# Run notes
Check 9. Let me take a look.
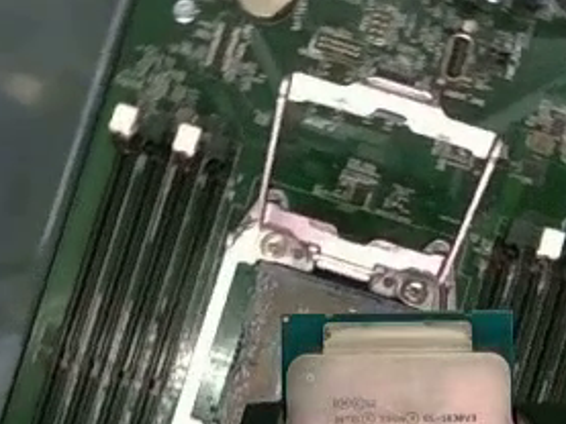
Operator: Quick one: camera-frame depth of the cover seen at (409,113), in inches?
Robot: 10.1
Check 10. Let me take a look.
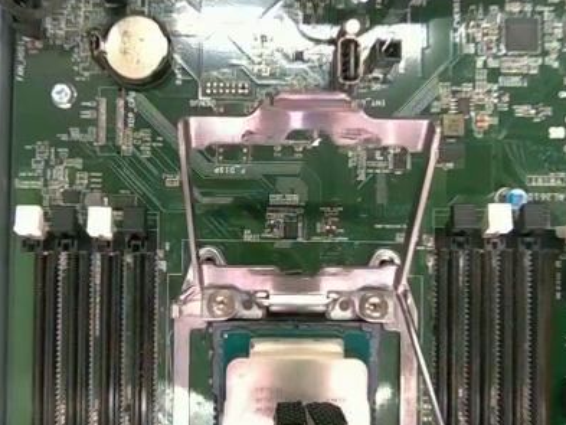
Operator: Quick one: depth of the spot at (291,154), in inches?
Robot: 7.1
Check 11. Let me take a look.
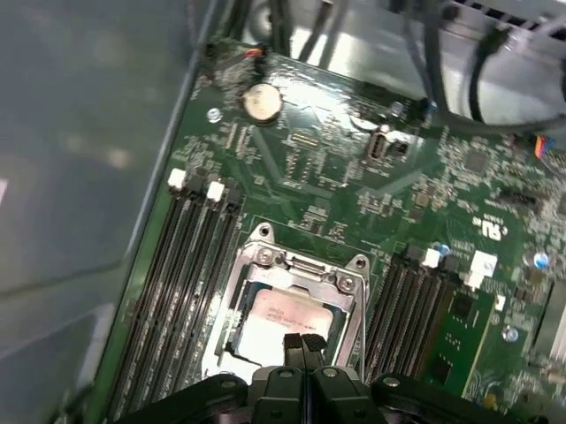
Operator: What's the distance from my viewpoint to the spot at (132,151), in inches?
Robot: 6.1
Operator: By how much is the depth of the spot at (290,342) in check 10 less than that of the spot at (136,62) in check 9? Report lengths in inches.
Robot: 3.7
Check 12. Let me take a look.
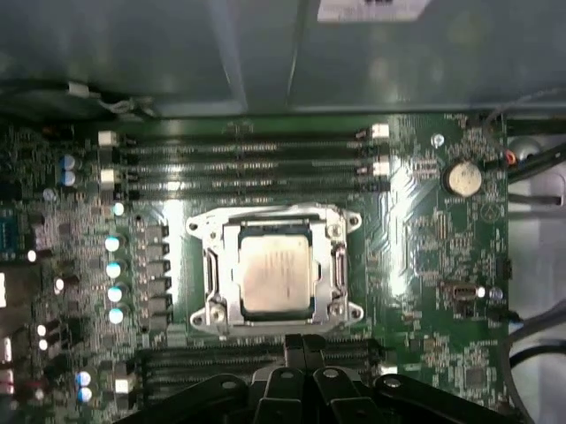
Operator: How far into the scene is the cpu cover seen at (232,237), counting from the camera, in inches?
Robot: 7.9
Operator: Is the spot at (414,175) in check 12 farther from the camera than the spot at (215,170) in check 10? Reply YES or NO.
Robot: YES
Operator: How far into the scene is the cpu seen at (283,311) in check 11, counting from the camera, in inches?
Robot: 7.3
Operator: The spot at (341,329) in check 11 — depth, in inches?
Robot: 7.5
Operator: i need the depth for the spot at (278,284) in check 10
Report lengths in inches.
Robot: 6.9
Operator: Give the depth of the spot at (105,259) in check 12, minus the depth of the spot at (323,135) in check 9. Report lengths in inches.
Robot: -2.3
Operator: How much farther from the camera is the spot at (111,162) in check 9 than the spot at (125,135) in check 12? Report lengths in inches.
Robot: 2.9
